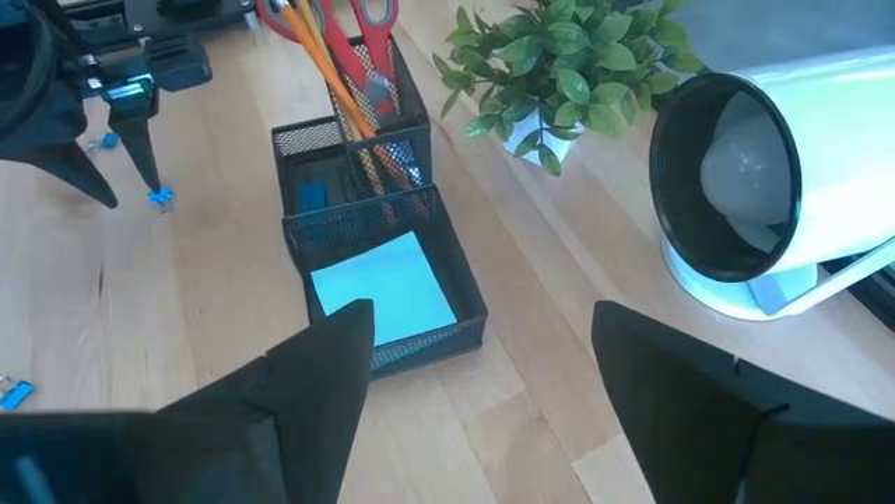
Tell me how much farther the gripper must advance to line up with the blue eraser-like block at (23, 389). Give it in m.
Around 0.134 m
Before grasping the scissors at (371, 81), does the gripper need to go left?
Yep
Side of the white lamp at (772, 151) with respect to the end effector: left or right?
Right
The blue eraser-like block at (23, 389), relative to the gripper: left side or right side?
Left
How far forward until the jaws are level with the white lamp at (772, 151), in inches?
Around 5.2 in
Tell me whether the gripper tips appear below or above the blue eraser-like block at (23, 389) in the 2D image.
Above
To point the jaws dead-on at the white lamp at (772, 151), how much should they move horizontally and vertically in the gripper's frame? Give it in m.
0.152 m to the right, then 0.023 m up
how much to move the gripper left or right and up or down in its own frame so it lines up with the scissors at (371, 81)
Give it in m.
0.059 m to the left, then 0.055 m up
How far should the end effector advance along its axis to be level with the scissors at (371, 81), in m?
Around 0.214 m
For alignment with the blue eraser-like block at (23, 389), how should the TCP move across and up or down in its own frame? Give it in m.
0.273 m to the left, then 0.122 m down
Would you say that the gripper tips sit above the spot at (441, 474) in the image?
Yep
